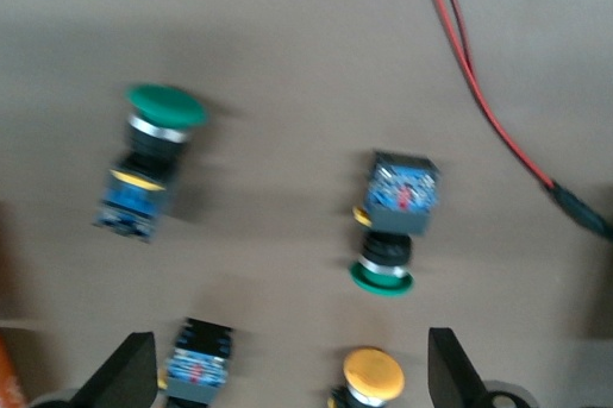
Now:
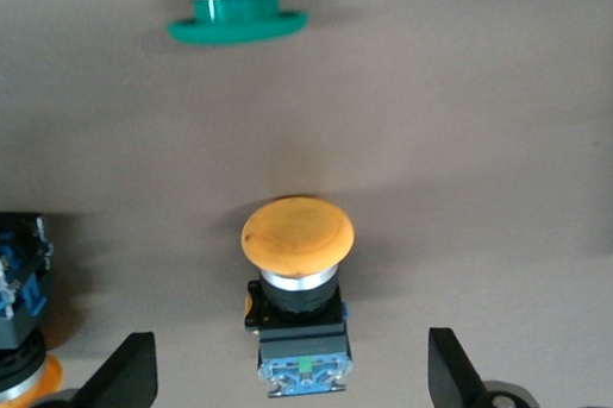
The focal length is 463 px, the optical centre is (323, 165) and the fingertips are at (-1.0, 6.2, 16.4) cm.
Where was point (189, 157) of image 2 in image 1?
[323, 317]
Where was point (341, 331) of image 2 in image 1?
out of view
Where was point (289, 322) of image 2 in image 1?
out of view
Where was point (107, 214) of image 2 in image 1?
[268, 336]
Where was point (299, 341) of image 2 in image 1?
out of view
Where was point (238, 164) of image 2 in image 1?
[347, 326]
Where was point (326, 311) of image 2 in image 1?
out of view
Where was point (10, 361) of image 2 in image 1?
out of view
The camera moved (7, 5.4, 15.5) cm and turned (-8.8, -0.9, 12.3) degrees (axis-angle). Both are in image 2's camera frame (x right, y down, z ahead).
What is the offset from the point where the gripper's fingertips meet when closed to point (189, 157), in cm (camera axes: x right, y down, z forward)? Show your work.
Match in image 1: (323, 317)
Lens distortion: small
Corrected for the turn = (323, 317) rotated by (8.8, 0.9, -12.3) degrees = (354, 238)
Shift in x = 354 − 189 = 165 px
Pixels from centre = 354 − 323 = 31 px
Depth = (focal length × move right − pixels from centre × move ahead) ÷ shift = (463 × 7 − 31 × 15.5) ÷ 165 = (3241 − 480.5) ÷ 165 = 2760.5 ÷ 165 = 16.7 cm
Right of the camera = (x − centre x) × depth ÷ focal length = (189 − 323) × 16.7 ÷ 463 = -4.8 cm
Down from the camera = (y − centre y) × depth ÷ focal length = (157 − 165) × 16.7 ÷ 463 = -0.3 cm
From the fingertips = (right, down, depth) − fingertips = (-4.8, -0.3, 16.7) − (-1.0, 6.2, 16.4) = (-3.8, -6.5, 0.3) cm
Between the fingers? no
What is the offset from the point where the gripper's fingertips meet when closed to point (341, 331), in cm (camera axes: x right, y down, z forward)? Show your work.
Match in image 1: out of view, so can't triangulate
Depth ≈ 17.4 cm
Right of the camera = (x − centre x) × depth ÷ focal length = (341 − 323) × 17.4 ÷ 463 = 0.7 cm
Down from the camera = (y − centre y) × depth ÷ focal length = (331 − 165) × 17.4 ÷ 463 = 6.2 cm
From the fingertips = (right, down, depth) − fingertips = (0.7, 6.2, 17.4) − (-1.0, 6.2, 16.4) = (1.7, 0.0, 1.0) cm
Between the fingers? maybe
